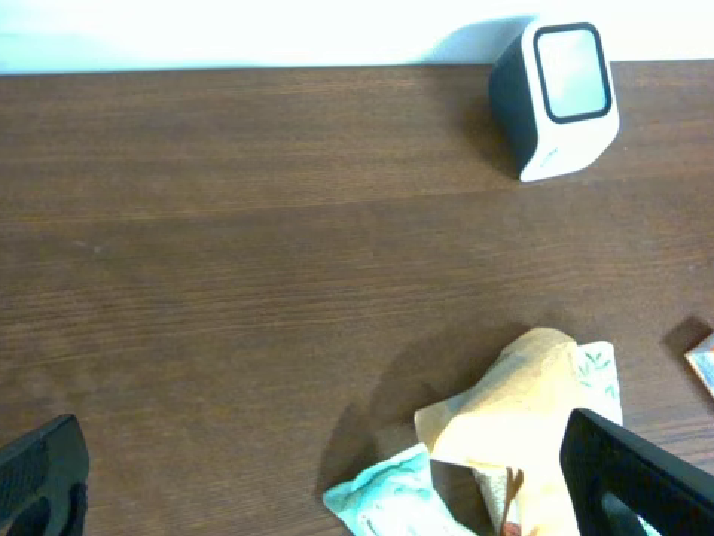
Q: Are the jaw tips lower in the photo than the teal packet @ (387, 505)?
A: no
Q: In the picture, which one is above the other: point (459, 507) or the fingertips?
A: the fingertips
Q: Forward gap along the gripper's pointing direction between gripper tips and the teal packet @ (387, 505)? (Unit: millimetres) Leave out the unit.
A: 152
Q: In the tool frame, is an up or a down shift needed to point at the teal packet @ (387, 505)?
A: down
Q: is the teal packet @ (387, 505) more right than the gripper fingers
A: yes
